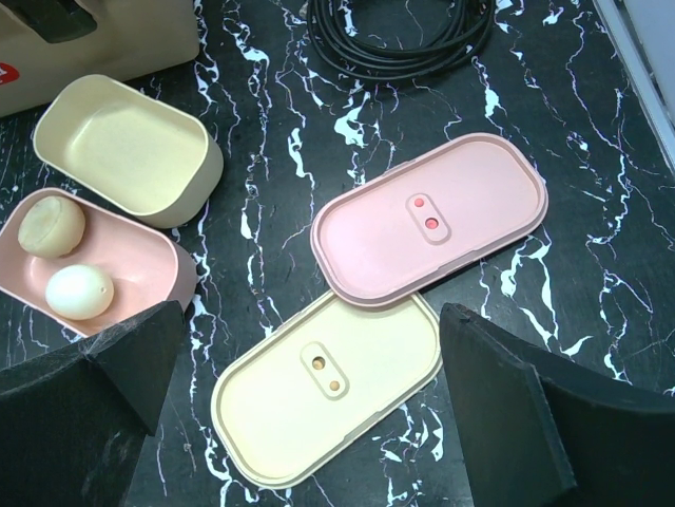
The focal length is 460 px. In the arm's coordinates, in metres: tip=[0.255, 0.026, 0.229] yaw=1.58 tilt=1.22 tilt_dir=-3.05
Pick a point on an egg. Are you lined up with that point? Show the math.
Egg: at (79, 284)
Going straight down, the gripper lands at: (383, 372)
Error right in the image ≈ -0.241 m
Error up in the image ≈ 0.073 m
Image right, in the arm's axes = (cos(yaw), sin(yaw)) = (cos(1.58), sin(1.58)) = (-0.009, 1.000)
Image up, in the arm's axes = (-sin(yaw), cos(yaw)) = (-1.000, -0.009)
Move = error right × image right + error up × image up = -0.241 × (-0.009, 1.000) + 0.073 × (-1.000, -0.009) = (-0.071, -0.242) m
Goal = tip + move = (0.255, 0.026) + (-0.071, -0.242) = (0.184, -0.216) m
Distance to move = √((-0.071)² + (-0.242)²) = 0.252 m
Lined up (within 0.02 m)? 0.252 ≥ 0.02, so no
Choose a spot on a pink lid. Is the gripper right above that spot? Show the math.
Pink lid: at (452, 205)
Going straight down, the gripper lands at: (383, 372)
Error right in the image ≈ 0.063 m
Error up in the image ≈ 0.128 m
Image right, in the arm's axes = (cos(yaw), sin(yaw)) = (cos(1.58), sin(1.58)) = (-0.009, 1.000)
Image up, in the arm's axes = (-sin(yaw), cos(yaw)) = (-1.000, -0.009)
Move = error right × image right + error up × image up = 0.063 × (-0.009, 1.000) + 0.128 × (-1.000, -0.009) = (-0.129, 0.062) m
Goal = tip + move = (0.255, 0.026) + (-0.129, 0.062) = (0.126, 0.088) m
Distance to move = √((-0.129)² + 0.062²) = 0.143 m
Lined up (within 0.02 m)? 0.143 ≥ 0.02, so no
